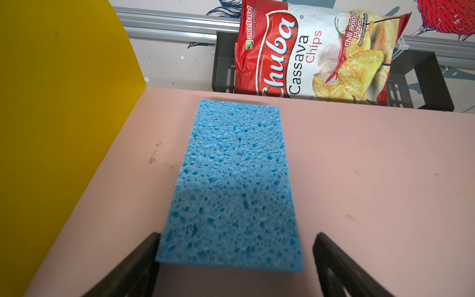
> The red chips bag @ (303, 51) stays put; if you carried the black rack @ (423, 85) there, would you move it right or left across the image?
a: left
b: right
a
> The light blue sponge doesn't move. Which way, right or left, does the black rack @ (423, 85) need to travel in the image to reach it?
a: left
b: right
a
> If the robot picked up the light blue sponge, which way would it have to carry it in the image to reach the red chips bag @ (303, 51), down or up?
a: down
b: up
b
> Down or up in the picture: which way must the black rack @ (423, 85) go to end up at the light blue sponge?
a: up
b: down
b
> If the black rack @ (423, 85) stays put, does the light blue sponge need a nudge closer to the camera or farther from the camera to meet it?
a: closer
b: farther
b
> The red chips bag @ (303, 51) doesn't move, so does the light blue sponge have to travel farther from the camera or closer to the camera to get to it?
a: closer
b: farther
b
